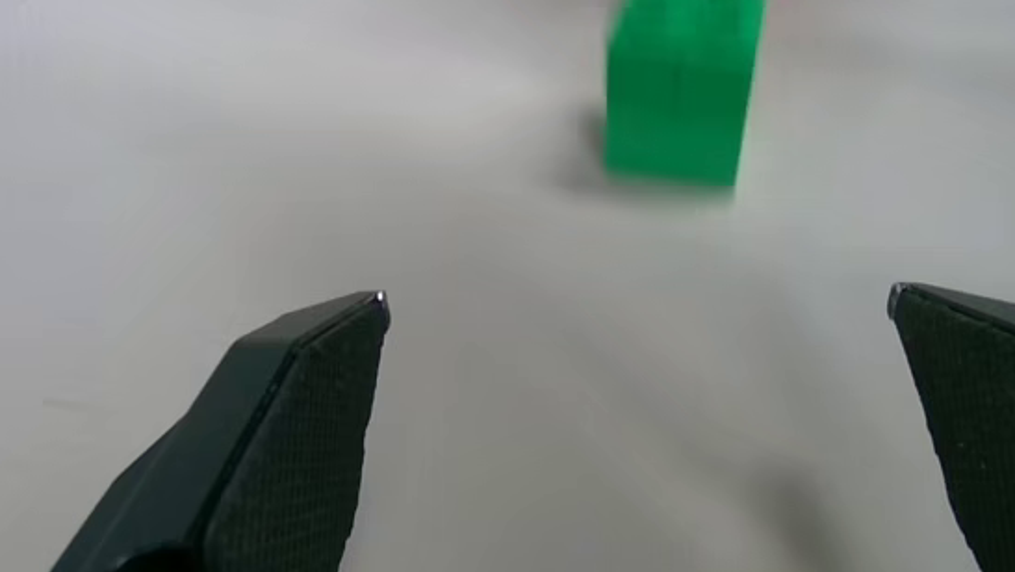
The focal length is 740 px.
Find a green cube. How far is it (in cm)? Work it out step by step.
Position in the image: (681, 73)
Edge pixels: (606, 63), (752, 82)
Size in the image = sqrt((752 - 606)**2 + (82 - 63)**2) = 147 px
True size ~ 3.1 cm
Distance from the camera = focal length * true size / size in the image = 740 * 3.1 / 147 = 15.6 cm
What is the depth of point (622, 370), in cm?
13.1
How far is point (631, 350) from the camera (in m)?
0.134
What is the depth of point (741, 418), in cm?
12.3
